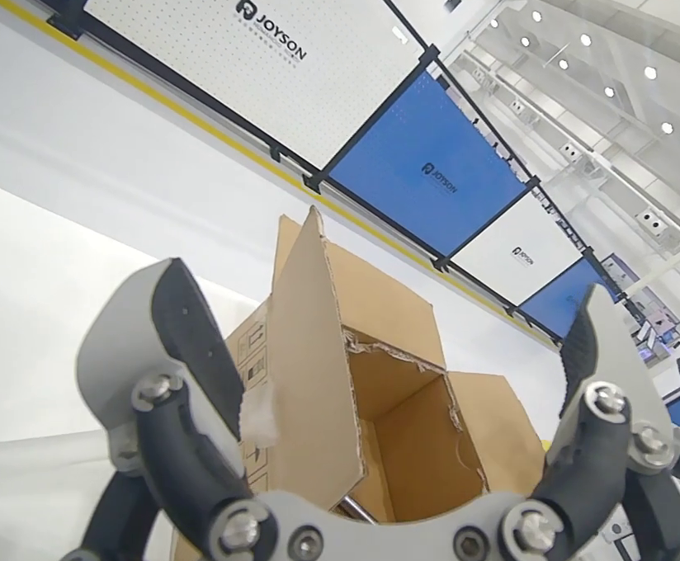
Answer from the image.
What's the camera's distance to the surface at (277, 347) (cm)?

around 34.0 centimeters

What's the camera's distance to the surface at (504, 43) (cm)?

around 881.4 centimeters

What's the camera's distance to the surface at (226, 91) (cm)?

around 222.6 centimeters

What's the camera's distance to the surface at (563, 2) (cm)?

around 791.7 centimeters

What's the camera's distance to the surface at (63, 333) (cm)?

around 42.4 centimeters

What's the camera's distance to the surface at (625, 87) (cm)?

around 735.4 centimeters

